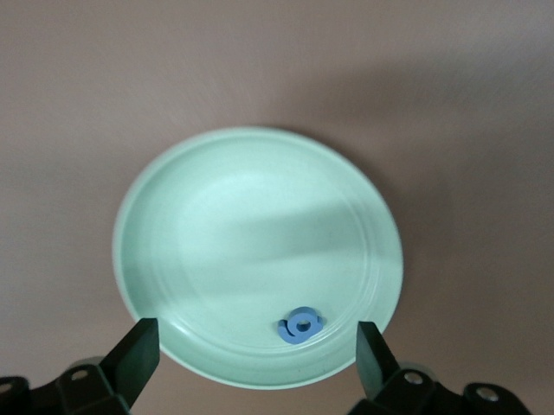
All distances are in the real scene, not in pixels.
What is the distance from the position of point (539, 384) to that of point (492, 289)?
10.0cm

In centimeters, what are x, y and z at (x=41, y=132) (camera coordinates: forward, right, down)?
(24.0, -17.2, -5.7)

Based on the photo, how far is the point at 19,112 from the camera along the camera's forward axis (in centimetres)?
23.7

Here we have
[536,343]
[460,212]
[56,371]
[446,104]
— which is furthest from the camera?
[56,371]

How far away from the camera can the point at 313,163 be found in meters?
0.216

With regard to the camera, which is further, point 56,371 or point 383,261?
point 56,371

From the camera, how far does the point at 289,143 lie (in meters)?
0.207

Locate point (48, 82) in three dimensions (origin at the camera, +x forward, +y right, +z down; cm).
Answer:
(22.9, -15.9, -8.9)

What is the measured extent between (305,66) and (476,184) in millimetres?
140

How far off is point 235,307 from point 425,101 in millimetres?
202

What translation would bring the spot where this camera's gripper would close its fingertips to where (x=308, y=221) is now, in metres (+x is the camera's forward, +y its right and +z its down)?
(0.075, 0.031, -0.055)

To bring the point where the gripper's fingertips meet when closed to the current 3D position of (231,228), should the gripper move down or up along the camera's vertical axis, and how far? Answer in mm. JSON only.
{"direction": "up", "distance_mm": 49}

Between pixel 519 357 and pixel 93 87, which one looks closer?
pixel 93 87

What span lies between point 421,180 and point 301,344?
6.09 inches

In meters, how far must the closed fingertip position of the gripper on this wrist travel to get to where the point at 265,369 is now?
0.122

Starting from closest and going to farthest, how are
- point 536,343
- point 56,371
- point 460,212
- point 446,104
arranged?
point 446,104
point 460,212
point 536,343
point 56,371

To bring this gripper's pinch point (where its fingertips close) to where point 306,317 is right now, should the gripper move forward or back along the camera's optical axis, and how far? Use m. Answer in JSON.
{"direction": "forward", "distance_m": 0.093}

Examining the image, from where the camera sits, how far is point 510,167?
22.1cm

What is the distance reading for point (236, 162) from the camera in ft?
0.738

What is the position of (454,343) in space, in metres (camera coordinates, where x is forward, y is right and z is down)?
(0.266, 0.140, 0.106)

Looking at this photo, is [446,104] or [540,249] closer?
[446,104]

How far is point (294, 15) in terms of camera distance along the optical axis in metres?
0.204

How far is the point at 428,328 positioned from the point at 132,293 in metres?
0.231

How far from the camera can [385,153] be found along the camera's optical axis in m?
0.225

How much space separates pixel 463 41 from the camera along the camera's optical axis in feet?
0.659

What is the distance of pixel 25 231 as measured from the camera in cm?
26.7

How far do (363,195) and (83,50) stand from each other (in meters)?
0.207
